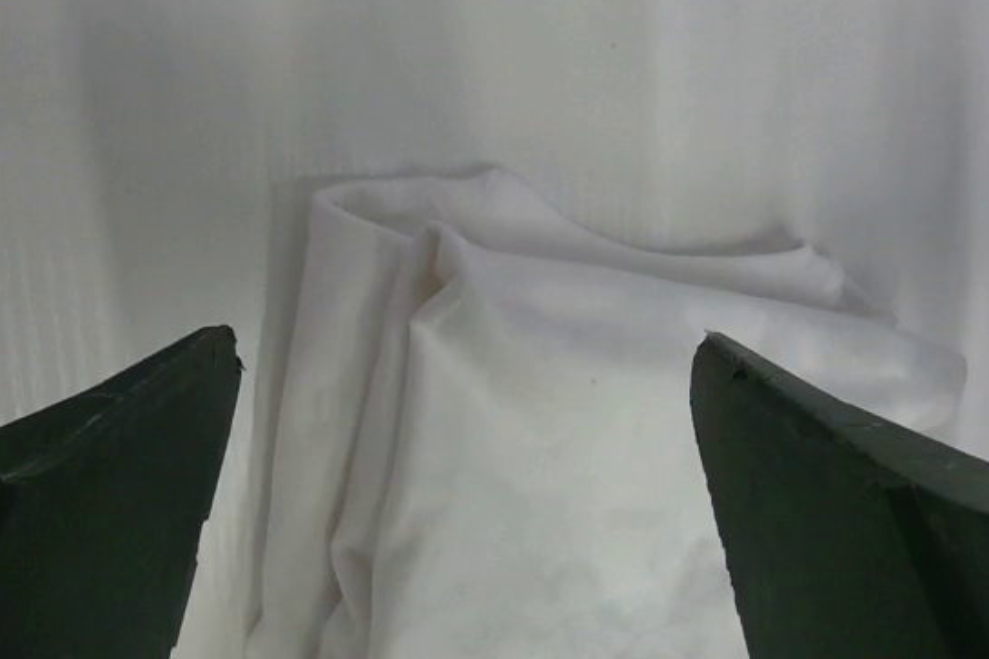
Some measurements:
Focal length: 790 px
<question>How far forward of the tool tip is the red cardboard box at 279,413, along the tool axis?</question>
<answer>can't see any red cardboard box</answer>
<question>From the fingertips, how far forward (along the gripper axis) is the white t-shirt at 547,452?</question>
<answer>0.018 m</answer>
